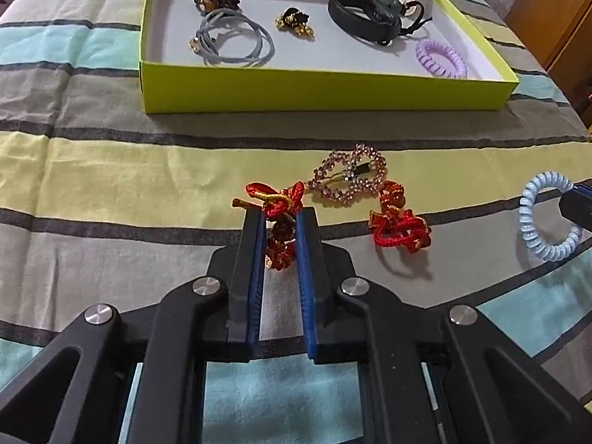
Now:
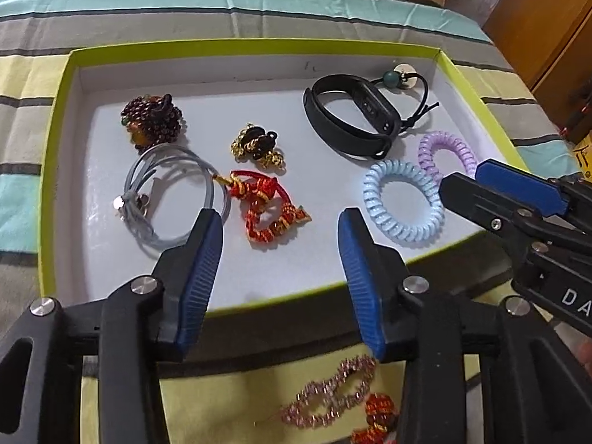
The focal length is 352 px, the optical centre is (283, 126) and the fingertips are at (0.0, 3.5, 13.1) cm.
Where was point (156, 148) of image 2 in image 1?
[223, 10]
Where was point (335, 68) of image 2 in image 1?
out of view
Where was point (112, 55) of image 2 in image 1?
out of view
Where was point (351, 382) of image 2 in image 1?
[366, 169]
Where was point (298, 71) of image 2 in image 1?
out of view
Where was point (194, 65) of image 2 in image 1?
out of view
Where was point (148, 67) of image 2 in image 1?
out of view
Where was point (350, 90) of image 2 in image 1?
[363, 6]
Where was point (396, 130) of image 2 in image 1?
[397, 29]
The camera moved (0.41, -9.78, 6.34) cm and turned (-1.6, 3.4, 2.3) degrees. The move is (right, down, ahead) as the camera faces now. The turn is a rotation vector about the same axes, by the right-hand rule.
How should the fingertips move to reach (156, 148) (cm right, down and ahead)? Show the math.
In image 1: (223, 10)
Lens distortion: small
Corrected for the turn = (223, 10) rotated by (1.6, -3.4, -2.3) degrees = (196, 0)
Disparity in y = 0 - 148 = -148 px
Pixels from centre = 0 - 126 = -126 px
Depth = (focal length · move down - pixels from centre · move ahead) / disparity = (352 · (-9.78) - (-126) · 6.34) / (-148) = (-3442.56 - (-798.84)) / (-148) = -2643.72 / (-148) = 17.9 cm
Right of the camera ≈ -6.7 cm
Down from the camera ≈ 1.2 cm
Offset = (right, down, depth) - fingertips = (-6.7, 1.2, 17.9) - (0.0, 3.5, 13.1) = (-6.7, -2.3, 4.8) cm
Between the fingers? no
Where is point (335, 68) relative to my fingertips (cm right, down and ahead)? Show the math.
In image 1: out of view, so can't triangulate
Estimated depth ≈ 25.3 cm
Right of the camera = (x - centre x) · depth / focal length = (335 - 283) · 25.3 / 352 = 3.7 cm
Down from the camera = (y - centre y) · depth / focal length = (68 - 126) · 25.3 / 352 = -4.2 cm
Offset = (right, down, depth) - fingertips = (3.7, -4.2, 25.3) - (0.0, 3.5, 13.1) = (3.7, -7.7, 12.2) cm
Between the fingers? no
